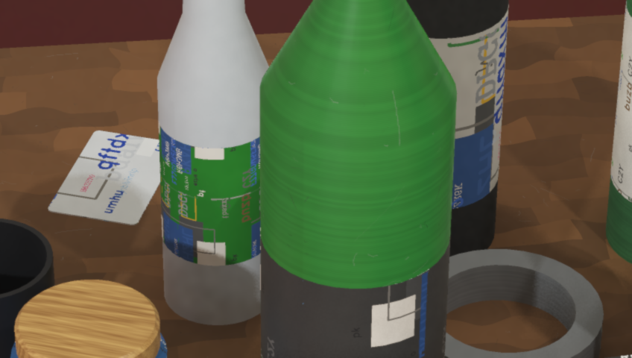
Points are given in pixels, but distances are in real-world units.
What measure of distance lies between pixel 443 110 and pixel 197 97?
21.0 cm

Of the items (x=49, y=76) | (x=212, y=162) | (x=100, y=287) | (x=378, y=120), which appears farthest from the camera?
(x=49, y=76)

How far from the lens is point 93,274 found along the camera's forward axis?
139.6 cm

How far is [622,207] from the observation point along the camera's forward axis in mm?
1397

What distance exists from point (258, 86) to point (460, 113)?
0.12m

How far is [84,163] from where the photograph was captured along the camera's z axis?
1.48 m

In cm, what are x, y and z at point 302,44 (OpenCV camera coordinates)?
(-0.6, -5.8, 109.6)

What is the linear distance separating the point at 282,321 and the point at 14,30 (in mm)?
1730

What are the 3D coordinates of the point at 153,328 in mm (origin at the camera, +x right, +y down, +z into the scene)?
(-76, 70, 1180)

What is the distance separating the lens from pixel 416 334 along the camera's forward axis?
3.807 ft

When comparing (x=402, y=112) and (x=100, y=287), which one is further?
(x=100, y=287)

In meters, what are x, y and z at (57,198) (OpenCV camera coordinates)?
(-0.149, 0.011, 1.455)

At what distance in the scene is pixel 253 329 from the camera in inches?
53.44

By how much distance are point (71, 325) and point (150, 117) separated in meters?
0.36

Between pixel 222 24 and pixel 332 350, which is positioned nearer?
pixel 332 350

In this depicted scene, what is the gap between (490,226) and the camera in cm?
141.3

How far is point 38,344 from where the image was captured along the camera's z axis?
117.0cm

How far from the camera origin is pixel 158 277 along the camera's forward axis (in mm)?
1395

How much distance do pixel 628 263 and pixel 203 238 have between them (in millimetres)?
248

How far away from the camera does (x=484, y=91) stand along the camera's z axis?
134.7cm

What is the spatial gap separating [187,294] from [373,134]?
29.3cm

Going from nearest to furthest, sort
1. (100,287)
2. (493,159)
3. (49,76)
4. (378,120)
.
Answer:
(378,120) < (100,287) < (493,159) < (49,76)

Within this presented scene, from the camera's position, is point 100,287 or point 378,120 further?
point 100,287
